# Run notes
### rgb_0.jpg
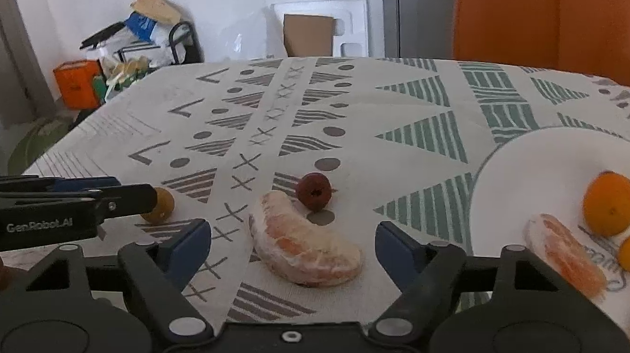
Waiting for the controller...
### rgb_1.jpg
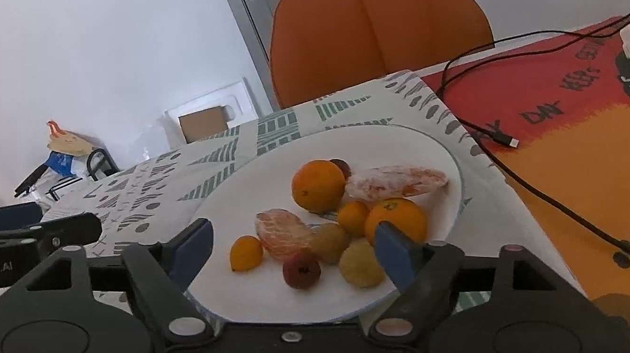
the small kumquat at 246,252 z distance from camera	24.3cm
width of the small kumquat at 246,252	2.5cm
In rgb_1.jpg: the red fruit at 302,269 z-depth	21.1cm
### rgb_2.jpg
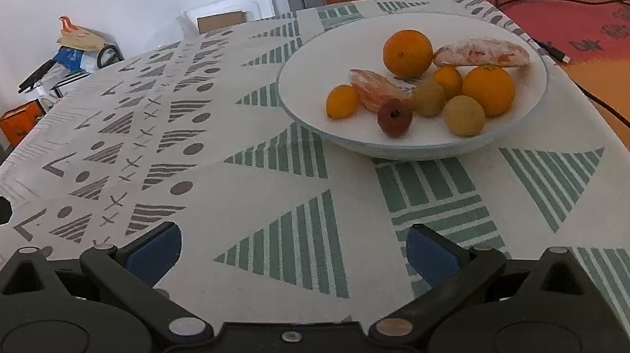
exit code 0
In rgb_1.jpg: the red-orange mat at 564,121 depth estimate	26.1cm
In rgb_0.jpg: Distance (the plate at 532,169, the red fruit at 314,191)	15.1cm
